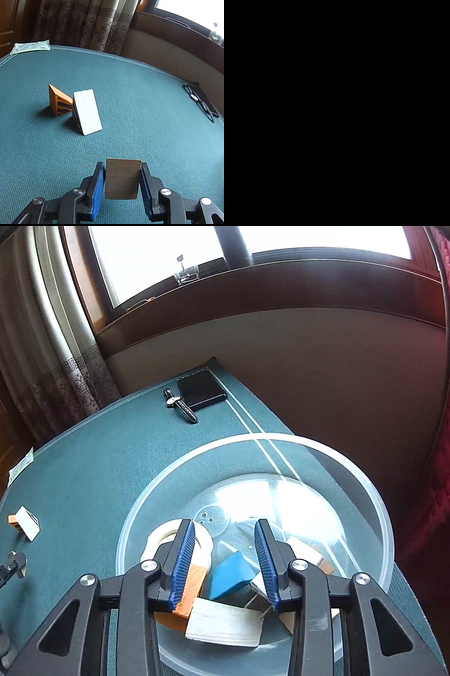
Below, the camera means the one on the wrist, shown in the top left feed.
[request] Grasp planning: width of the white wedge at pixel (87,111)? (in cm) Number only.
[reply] 3.6
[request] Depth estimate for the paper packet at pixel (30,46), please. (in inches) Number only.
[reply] 12.9
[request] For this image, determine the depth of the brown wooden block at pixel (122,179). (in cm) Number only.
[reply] 10.9
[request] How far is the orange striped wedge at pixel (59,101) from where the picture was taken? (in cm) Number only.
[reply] 16.8
